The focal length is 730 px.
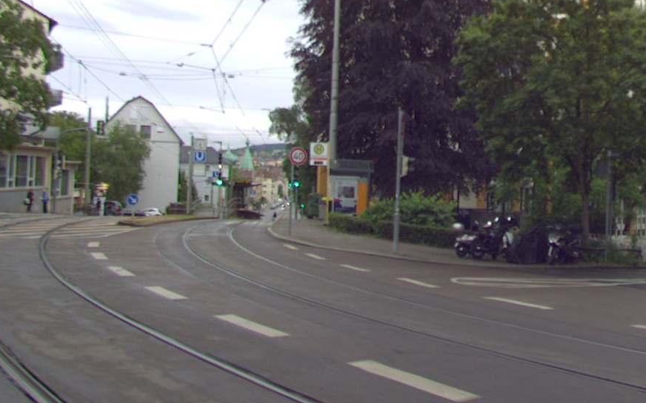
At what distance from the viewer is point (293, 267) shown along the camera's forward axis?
1514cm

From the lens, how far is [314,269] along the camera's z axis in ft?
49.4

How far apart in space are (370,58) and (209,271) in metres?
31.0

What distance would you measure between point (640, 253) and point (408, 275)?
36.6 feet

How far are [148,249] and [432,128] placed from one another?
2192cm

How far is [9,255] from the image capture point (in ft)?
50.0

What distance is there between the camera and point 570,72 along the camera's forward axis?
1998cm

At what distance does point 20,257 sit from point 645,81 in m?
16.1

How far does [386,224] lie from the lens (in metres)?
26.8

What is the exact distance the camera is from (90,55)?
119 feet

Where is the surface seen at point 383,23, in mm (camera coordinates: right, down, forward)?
(2889, -8272, 34616)

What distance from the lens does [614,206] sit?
107ft

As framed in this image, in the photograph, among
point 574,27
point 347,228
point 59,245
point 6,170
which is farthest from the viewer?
point 6,170

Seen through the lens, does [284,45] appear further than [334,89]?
Yes

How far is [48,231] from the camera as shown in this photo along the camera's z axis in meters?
22.1

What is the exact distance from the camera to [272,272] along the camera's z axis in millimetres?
14055

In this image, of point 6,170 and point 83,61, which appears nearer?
point 83,61

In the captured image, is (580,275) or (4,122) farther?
(4,122)

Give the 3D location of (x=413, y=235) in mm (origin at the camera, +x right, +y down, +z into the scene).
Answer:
(3308, 1221, 26527)

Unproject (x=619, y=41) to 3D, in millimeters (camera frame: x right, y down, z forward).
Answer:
(8992, -4720, 20957)

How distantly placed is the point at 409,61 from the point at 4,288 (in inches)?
1027

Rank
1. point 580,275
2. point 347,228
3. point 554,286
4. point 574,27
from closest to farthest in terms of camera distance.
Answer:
point 554,286, point 580,275, point 574,27, point 347,228

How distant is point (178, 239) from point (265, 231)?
224 inches
